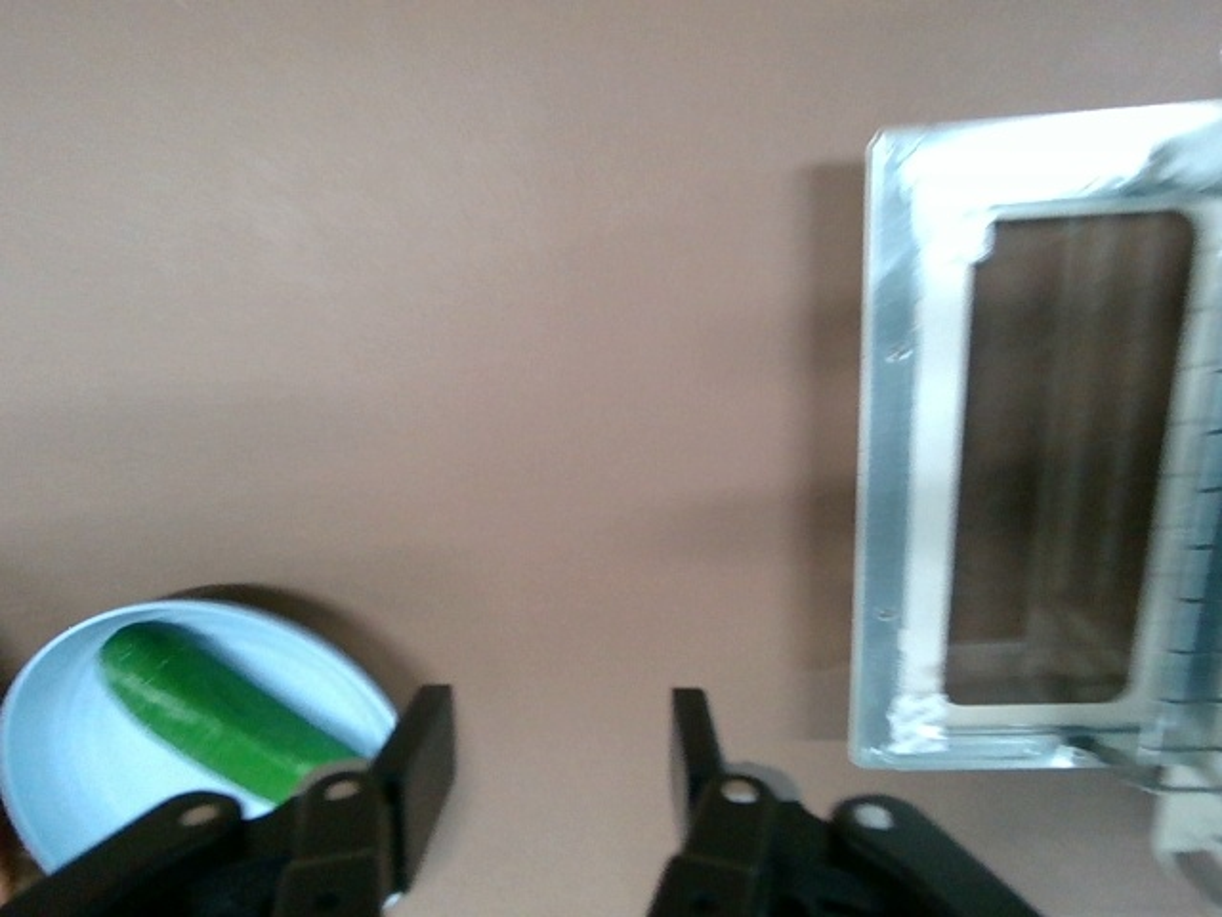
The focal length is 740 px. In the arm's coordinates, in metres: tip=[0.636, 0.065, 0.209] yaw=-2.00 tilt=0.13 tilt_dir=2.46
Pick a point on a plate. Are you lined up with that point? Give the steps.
Plate: at (83, 768)
Where the gripper would land: (615, 460)
Offset right in the image ≈ -0.291 m
Offset up in the image ≈ -0.165 m
Image right, in the arm's axes = (cos(yaw), sin(yaw)) = (cos(-2.00), sin(-2.00)) = (-0.416, -0.909)
Image up, in the arm's axes = (-sin(yaw), cos(yaw)) = (0.909, -0.416)
Move = offset right × image right + offset up × image up = -0.291 × (-0.416, -0.909) + (-0.165) × (0.909, -0.416) = (-0.029, 0.333) m
Goal = tip + move = (0.636, 0.065) + (-0.029, 0.333) = (0.607, 0.398) m
Length of the move = √((-0.029)² + 0.333²) = 0.334 m
Lined up (within 0.02 m)? 0.334 ≥ 0.02, so no
